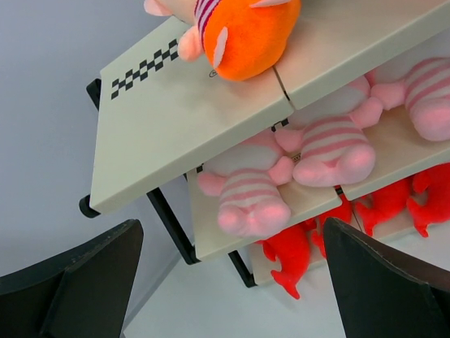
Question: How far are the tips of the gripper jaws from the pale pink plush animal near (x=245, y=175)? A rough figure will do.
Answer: Something like 28 cm.

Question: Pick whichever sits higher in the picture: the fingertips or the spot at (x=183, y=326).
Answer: The fingertips are higher in the picture.

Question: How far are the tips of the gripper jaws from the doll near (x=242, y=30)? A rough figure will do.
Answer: Something like 15 cm.

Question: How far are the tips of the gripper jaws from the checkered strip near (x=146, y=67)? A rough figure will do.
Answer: Something like 33 cm.

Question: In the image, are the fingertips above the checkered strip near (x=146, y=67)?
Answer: No.

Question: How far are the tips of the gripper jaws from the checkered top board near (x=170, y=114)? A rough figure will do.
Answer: Something like 21 cm.

